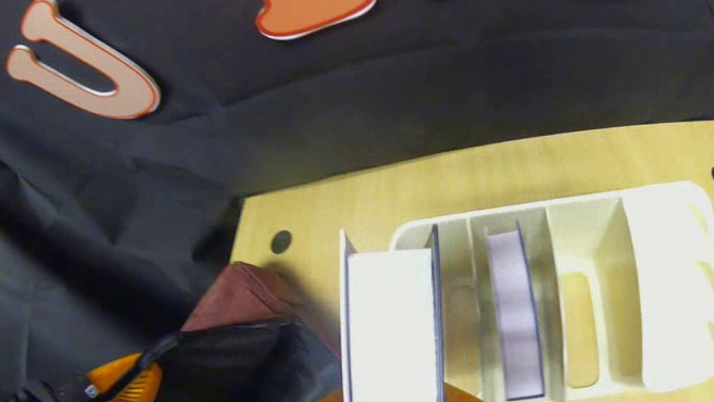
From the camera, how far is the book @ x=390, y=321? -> Roughly 117 millimetres
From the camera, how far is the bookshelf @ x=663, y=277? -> Roughly 239 millimetres
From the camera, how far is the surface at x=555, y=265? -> Roughly 296 millimetres
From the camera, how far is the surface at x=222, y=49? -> Roughly 337 millimetres
